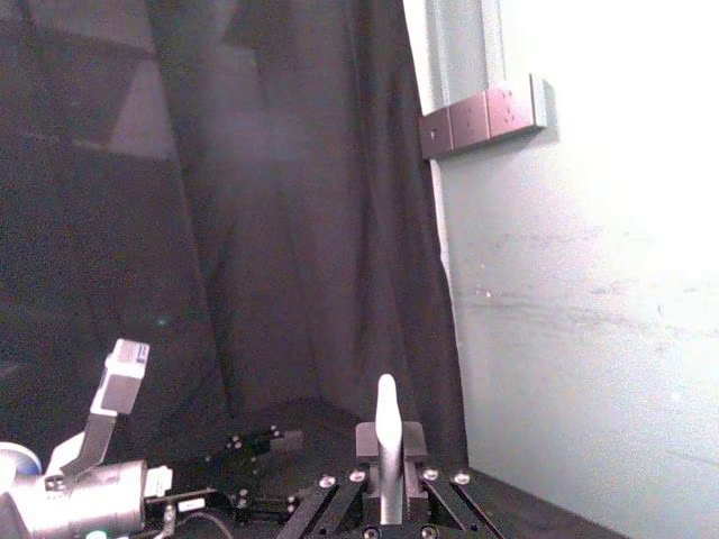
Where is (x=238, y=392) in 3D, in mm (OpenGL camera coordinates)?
(-240, -245, -882)

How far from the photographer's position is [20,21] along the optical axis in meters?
0.673

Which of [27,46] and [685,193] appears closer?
[685,193]

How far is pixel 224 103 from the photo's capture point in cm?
81.9

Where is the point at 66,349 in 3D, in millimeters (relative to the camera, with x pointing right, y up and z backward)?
(-490, -134, -735)

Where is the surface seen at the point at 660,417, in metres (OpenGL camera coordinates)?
(0.460, -0.225, -0.670)

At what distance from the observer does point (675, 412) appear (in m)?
0.653

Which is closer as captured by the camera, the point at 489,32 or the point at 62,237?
the point at 62,237

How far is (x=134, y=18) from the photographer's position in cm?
74.3

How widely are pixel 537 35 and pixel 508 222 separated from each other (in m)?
0.321

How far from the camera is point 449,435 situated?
0.953 meters

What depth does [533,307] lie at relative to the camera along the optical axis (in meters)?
0.818

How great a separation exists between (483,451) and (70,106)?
102.3 centimetres

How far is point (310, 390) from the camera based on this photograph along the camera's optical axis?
0.944 m

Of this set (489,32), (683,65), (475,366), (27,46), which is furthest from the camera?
(475,366)

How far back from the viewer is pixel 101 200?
0.740 m

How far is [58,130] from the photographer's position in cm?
70.6

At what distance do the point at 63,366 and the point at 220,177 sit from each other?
42.1 centimetres

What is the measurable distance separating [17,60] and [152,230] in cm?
31.8

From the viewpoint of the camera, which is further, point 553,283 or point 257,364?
point 257,364

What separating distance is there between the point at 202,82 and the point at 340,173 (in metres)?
0.307

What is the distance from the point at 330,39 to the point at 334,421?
745mm

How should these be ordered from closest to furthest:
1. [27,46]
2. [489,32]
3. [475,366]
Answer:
[27,46]
[489,32]
[475,366]
